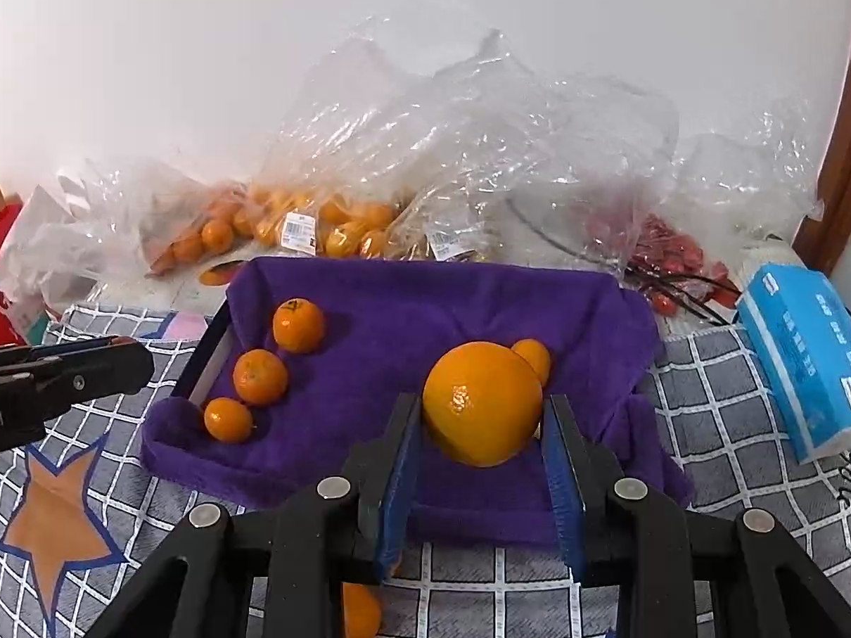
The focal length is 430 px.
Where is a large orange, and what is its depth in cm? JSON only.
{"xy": [482, 402], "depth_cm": 10.5}
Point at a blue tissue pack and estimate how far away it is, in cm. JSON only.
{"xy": [812, 353], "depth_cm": 24.0}
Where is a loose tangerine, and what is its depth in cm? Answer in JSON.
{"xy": [360, 617], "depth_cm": 17.0}
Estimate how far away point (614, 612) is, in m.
0.18
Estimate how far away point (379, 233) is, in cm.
40.8
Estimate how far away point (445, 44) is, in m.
0.38
